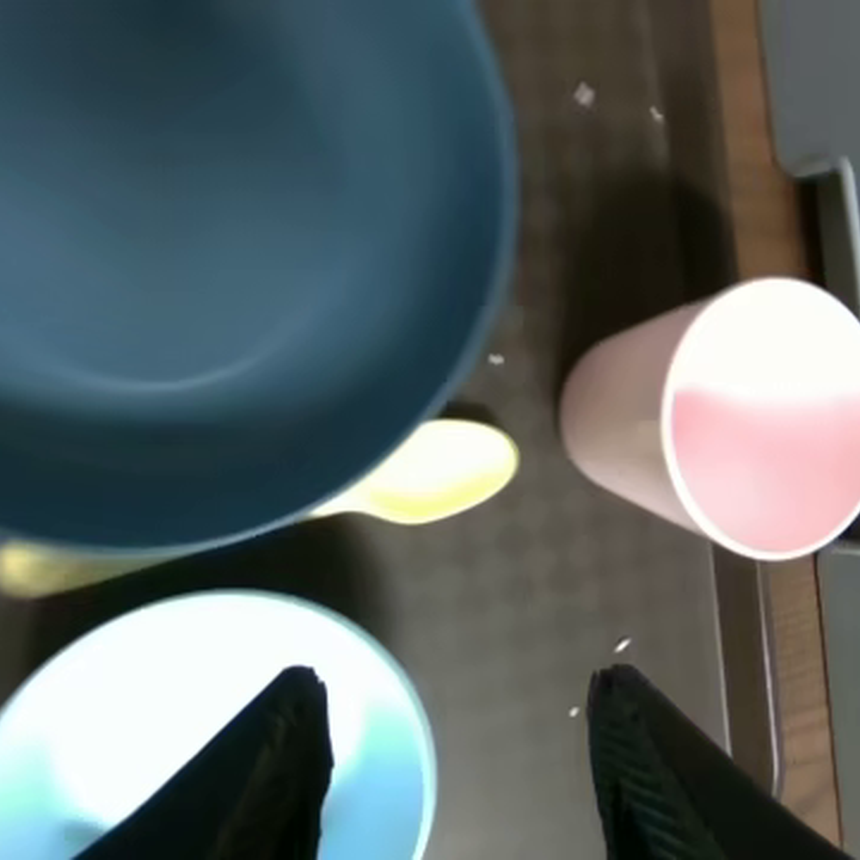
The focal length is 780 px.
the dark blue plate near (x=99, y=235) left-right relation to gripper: Left.
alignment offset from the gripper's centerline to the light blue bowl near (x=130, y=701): 95 millimeters to the left, then 101 millimeters down.
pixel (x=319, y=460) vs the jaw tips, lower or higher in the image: Higher.
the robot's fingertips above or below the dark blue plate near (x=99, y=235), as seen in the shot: Below.
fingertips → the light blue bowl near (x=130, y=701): 171 millimeters.
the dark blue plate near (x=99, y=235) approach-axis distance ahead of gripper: 163 millimeters.
